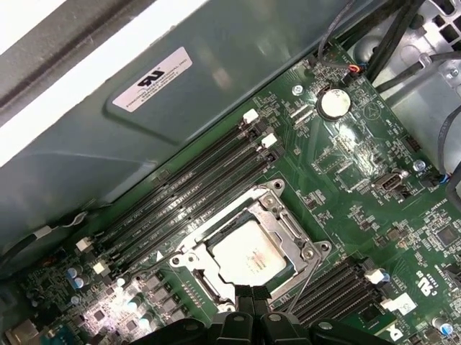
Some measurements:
What's the actual width across the small square cpu at (251, 255) in cm? A rough figure will do. Leave out the unit. -> 4
Estimate how far from the lens the small square cpu at (251, 255) is. Answer in cm. A rough figure will do. Leave out the unit. -> 20
I'd like the distance from the camera to the circuit board at (346, 165). Answer in cm. A rough figure will do. Leave out the unit. -> 20
